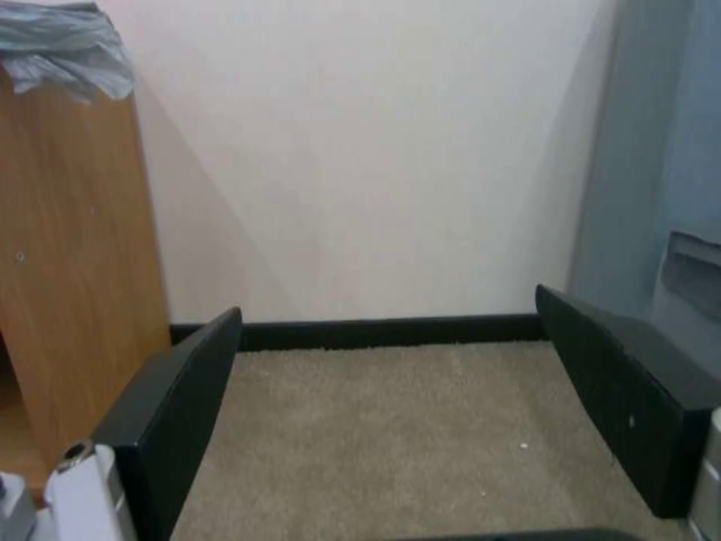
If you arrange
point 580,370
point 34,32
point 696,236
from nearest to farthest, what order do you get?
1. point 580,370
2. point 34,32
3. point 696,236

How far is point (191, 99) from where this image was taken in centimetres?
62.4

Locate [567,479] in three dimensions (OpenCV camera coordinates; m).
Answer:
(0.316, 0.237, 0.553)

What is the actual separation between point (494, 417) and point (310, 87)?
0.540 meters

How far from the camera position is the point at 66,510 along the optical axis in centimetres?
6.4

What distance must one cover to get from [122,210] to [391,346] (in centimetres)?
53.1

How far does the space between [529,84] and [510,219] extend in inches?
7.42

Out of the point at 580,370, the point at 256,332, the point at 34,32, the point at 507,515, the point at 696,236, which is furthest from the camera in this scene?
the point at 256,332

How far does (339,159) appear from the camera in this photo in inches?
26.40

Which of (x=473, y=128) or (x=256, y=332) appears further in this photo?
(x=256, y=332)

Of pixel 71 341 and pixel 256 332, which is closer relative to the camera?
pixel 71 341

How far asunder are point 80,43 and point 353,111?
39.2cm

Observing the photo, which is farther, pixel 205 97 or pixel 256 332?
pixel 256 332

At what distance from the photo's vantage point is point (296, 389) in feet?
2.280

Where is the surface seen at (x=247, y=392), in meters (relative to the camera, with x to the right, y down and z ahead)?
(-0.214, 0.170, 0.687)

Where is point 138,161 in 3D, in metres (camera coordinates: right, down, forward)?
(-0.387, -0.145, 0.631)

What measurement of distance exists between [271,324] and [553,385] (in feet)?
1.873

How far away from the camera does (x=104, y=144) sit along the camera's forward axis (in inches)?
21.16

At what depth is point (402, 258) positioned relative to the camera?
2.422 ft

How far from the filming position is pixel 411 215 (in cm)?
71.1

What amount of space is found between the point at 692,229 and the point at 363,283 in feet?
1.676

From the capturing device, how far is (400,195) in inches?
27.44

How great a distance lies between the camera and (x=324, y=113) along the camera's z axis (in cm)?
64.4
